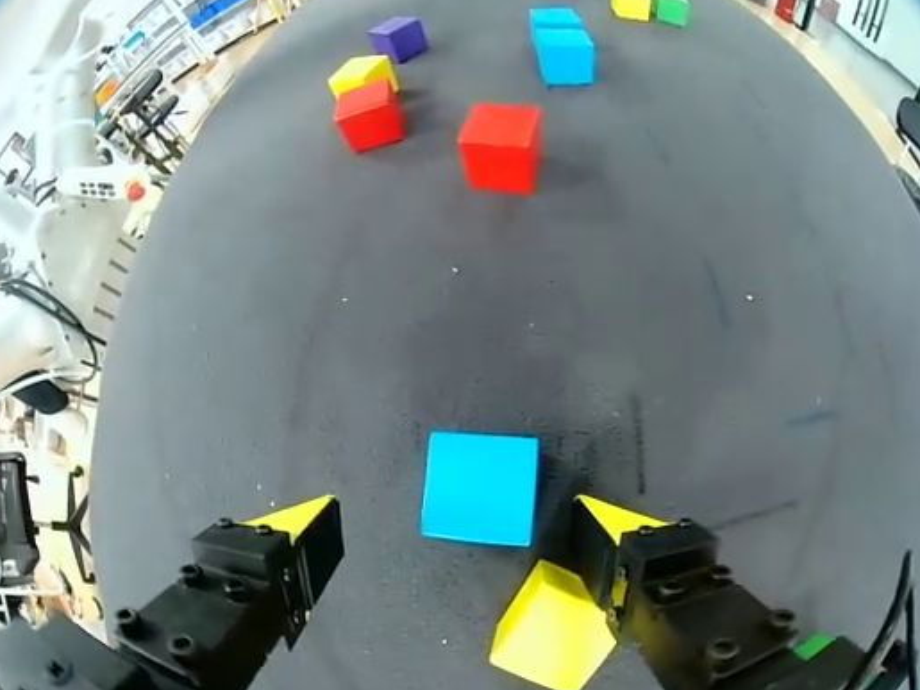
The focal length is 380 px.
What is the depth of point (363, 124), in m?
0.165
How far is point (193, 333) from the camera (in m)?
0.170
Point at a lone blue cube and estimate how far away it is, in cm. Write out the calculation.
Location: (481, 488)
Edge pixels: (424, 486), (538, 492)
Apparent span = √((538 - 424)² + (492 - 486)²) = 114 px
Physical span ≈ 3.0 cm
Depth = focal length × physical span / apparent span = 380 × 3.0 / 114 = 10.0 cm
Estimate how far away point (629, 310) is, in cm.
13.3
